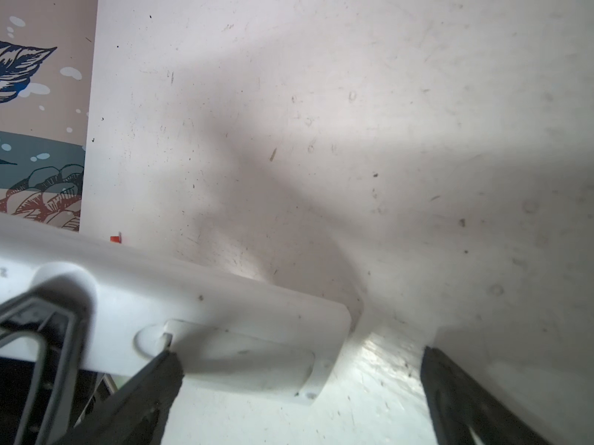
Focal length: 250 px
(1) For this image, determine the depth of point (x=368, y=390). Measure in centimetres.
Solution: 11.7 centimetres.
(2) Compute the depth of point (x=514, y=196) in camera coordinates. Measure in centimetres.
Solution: 8.5 centimetres.
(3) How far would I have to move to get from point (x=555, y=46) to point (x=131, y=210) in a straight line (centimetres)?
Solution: 35.2 centimetres.
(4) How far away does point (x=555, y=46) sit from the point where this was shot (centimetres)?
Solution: 7.9 centimetres.
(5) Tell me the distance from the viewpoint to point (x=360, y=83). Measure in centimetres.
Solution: 12.0 centimetres.
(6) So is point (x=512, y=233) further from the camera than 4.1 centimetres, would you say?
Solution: Yes.
